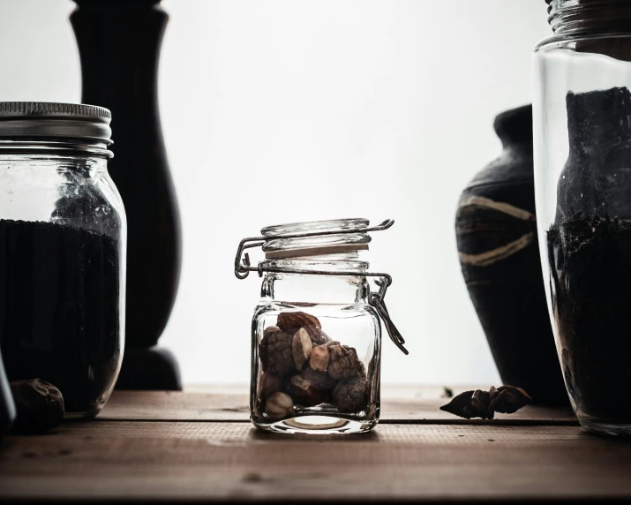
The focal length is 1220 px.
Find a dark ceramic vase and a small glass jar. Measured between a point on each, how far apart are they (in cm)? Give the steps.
Dark ceramic vase: pixel (508, 264), depth ≈ 61.6 cm
Small glass jar: pixel (316, 328), depth ≈ 51.2 cm
Difference across the image ≈ 10.1 cm
Depth difference = 61.6 - 51.2 = 10.4 cm
Total distance = √(difference across the image² + depth difference²) = √(10.1² + 10.4²) = 14.5 cm
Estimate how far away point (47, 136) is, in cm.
52.7
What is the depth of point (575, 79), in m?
0.525
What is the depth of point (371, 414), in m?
0.513
